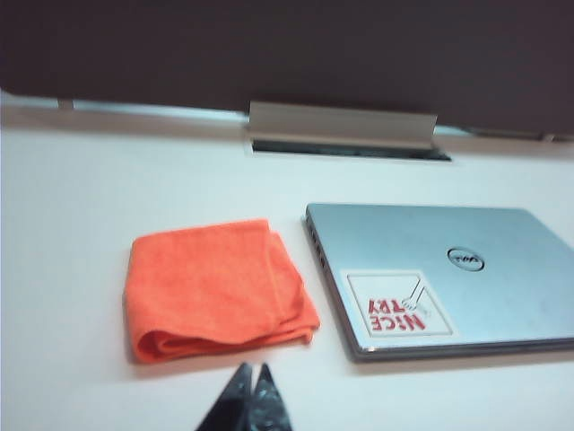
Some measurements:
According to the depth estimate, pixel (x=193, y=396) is 30 cm from the camera.
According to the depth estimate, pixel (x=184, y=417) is 28 cm from the camera.
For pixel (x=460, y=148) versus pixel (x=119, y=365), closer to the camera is pixel (x=119, y=365).
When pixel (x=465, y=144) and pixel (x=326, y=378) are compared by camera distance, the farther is pixel (x=465, y=144).
